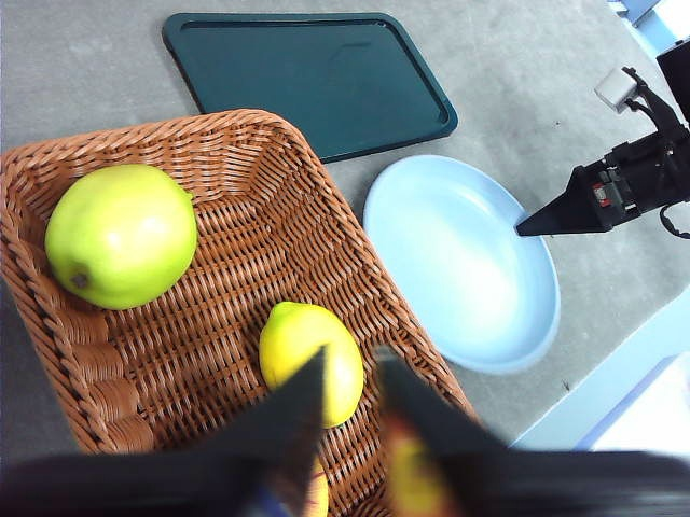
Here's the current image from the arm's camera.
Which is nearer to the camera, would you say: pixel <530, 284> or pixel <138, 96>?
pixel <138, 96>

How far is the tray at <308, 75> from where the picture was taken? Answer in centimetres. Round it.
46

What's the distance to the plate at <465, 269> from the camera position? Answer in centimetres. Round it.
44

